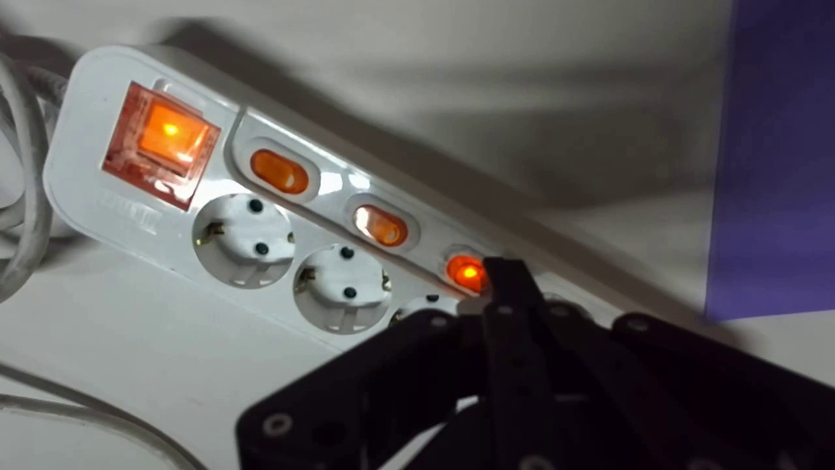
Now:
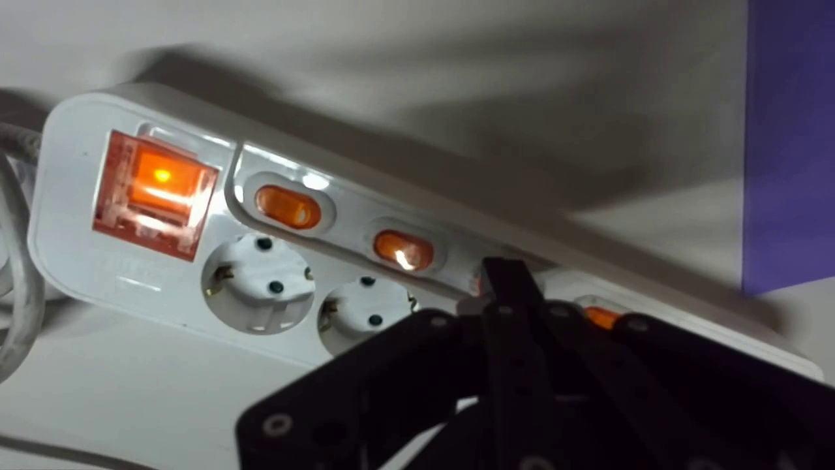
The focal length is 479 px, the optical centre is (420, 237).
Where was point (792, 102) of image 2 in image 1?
[763, 139]
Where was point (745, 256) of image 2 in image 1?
[710, 283]
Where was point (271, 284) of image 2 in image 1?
[257, 246]
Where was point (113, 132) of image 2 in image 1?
[132, 83]
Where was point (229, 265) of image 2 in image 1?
[221, 222]
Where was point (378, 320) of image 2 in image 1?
[352, 293]
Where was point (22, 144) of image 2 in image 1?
[51, 87]
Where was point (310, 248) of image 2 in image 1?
[295, 213]
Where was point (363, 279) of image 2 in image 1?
[342, 251]
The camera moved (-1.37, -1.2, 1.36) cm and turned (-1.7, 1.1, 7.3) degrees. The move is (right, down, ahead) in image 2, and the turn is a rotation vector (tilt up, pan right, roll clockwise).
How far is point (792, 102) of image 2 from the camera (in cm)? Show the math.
Same point in image 1: (763, 139)
Lens distortion: small
Corrected for the turn = (763, 139) rotated by (1.7, -1.1, -7.3) degrees = (736, 83)
Disparity in x = 736 - 792 = -56 px
Pixels from centre = 736 - 420 = 316 px
Depth = (focal length × move right - pixels from centre × move ahead) / disparity = (479 × (-1.37) - 316 × 1.36) / (-56) = (-656.23 - 429.76) / (-56) = -1085.99 / (-56) = 19.4 cm
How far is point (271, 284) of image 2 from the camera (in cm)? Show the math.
Same point in image 1: (257, 246)
Lens distortion: small
Corrected for the turn = (257, 246) rotated by (1.7, -1.1, -7.3) degrees = (248, 253)
Disparity in y = 253 - 284 = -31 px
Pixels from centre = 253 - 237 = 16 px
Depth = (focal length × move down - pixels from centre × move ahead) / disparity = (479 × (-1.2) - 16 × 1.36) / (-31) = (-574.8 - 21.76) / (-31) = -596.56 / (-31) = 19.2 cm
